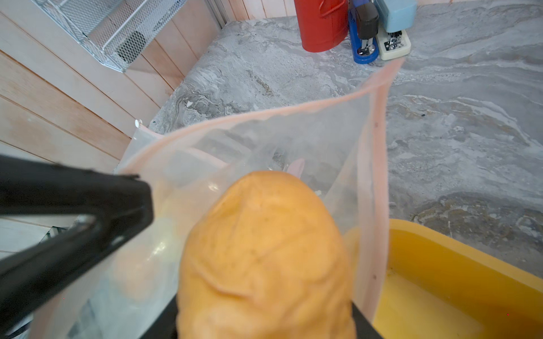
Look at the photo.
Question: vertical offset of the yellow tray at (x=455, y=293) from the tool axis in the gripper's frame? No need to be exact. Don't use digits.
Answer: seven centimetres down

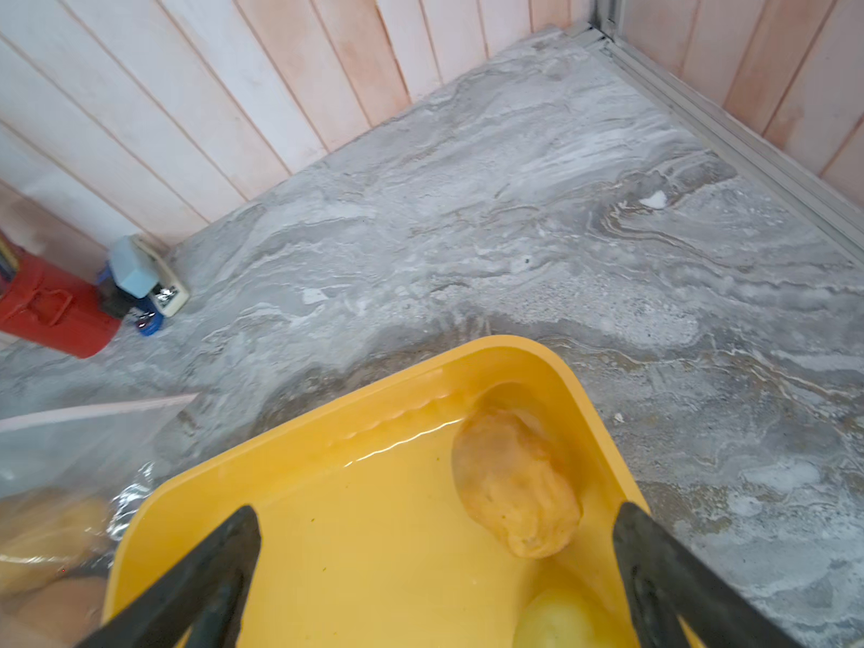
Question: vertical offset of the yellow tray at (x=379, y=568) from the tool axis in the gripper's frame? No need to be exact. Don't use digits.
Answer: nineteen centimetres down

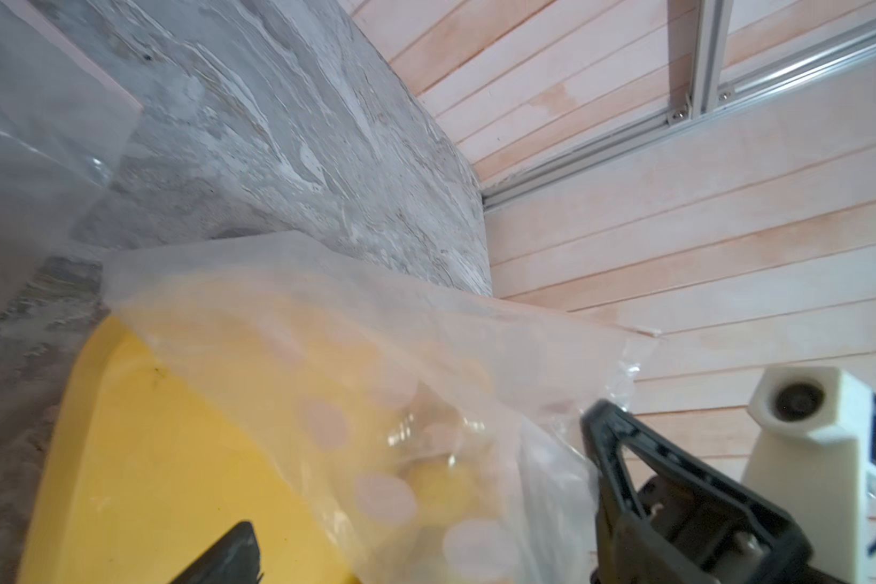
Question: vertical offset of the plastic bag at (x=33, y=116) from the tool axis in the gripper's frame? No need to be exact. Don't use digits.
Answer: ten centimetres up

